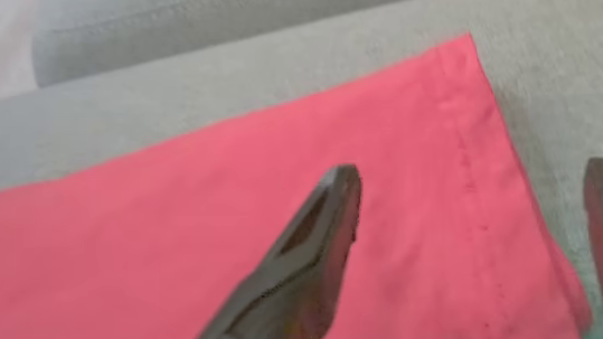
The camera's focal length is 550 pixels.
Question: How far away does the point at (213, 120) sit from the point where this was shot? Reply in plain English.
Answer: The point at (213, 120) sits 222 mm from the camera.

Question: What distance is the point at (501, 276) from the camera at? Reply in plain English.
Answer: In this image, the depth of the point at (501, 276) is roughly 114 mm.

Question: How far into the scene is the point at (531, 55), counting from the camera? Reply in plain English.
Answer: Measured from the camera, the point at (531, 55) is 184 mm away.

